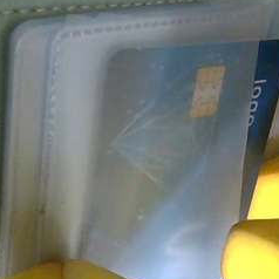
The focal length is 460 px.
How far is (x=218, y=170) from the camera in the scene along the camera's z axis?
0.116 m

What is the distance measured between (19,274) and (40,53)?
0.042 meters

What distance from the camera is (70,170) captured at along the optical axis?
86 millimetres

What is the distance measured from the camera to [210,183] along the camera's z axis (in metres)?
0.116

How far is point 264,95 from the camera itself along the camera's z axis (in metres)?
0.117

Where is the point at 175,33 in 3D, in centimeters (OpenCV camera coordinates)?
(0.7, -2.1, 9.2)

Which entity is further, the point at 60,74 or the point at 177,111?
the point at 177,111

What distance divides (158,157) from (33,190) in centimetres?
3.0

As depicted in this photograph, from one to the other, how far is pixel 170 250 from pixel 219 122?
3.3 cm

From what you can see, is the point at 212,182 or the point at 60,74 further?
the point at 212,182

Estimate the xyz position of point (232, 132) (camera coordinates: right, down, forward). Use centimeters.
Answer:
(2.2, -0.2, 11.4)

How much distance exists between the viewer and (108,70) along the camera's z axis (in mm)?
84

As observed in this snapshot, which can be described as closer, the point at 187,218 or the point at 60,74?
the point at 60,74

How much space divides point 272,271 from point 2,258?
5.4 centimetres

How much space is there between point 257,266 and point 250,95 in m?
0.039

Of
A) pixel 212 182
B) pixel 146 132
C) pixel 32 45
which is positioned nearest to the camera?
pixel 32 45

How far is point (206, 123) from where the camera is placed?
107 millimetres

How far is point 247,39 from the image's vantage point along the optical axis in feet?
0.353

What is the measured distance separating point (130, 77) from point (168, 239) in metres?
0.044

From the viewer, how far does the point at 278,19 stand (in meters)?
0.115

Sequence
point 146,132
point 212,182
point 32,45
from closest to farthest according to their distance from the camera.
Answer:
point 32,45
point 146,132
point 212,182

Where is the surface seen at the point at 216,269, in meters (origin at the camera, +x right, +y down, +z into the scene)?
(0.020, 0.035, 0.133)

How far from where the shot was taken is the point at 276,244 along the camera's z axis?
0.098m
